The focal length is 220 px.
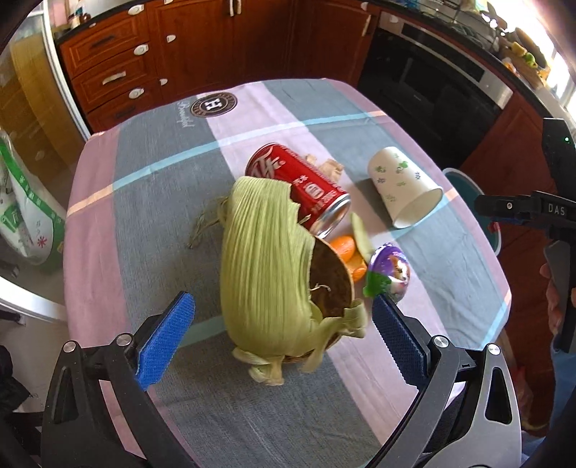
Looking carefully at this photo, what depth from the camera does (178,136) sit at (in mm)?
277

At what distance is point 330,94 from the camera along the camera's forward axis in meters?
0.373

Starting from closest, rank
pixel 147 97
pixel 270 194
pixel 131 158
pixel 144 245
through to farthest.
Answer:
pixel 270 194, pixel 144 245, pixel 131 158, pixel 147 97

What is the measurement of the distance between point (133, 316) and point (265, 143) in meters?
0.259

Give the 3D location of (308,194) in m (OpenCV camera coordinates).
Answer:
(0.021, -0.031, 0.174)

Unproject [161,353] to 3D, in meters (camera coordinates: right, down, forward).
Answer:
(-0.048, 0.048, 0.070)

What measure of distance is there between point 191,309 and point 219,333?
8.1 centimetres

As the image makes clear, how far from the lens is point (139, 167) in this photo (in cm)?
24.5

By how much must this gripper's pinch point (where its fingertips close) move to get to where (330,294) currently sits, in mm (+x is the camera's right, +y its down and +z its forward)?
(38, 12, 33)

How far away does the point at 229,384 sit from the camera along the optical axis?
0.494 ft

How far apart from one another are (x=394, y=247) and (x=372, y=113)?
0.299m

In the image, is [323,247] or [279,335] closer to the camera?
[279,335]

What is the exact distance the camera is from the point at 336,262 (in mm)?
159

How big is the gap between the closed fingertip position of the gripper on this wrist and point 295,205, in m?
0.059

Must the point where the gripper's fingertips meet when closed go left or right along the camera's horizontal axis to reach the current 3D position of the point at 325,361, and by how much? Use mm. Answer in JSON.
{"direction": "right", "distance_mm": 38}

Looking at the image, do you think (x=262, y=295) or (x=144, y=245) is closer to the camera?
(x=262, y=295)

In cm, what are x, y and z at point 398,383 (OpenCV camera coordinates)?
(11.3, 14.5, 15.7)

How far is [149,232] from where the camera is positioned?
8.12 inches

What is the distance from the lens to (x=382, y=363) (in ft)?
0.548

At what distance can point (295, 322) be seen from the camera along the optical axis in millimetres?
115

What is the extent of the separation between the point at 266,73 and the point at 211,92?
3.294 ft

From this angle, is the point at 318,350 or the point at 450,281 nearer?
the point at 318,350

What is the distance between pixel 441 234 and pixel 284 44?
4.280ft

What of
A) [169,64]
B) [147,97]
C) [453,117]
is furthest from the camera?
[147,97]

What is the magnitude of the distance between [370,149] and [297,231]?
0.782 ft

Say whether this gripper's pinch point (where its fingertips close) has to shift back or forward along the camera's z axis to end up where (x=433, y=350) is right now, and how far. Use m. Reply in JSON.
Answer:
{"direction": "back", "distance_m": 0.071}

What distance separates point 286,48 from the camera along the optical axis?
95.7cm
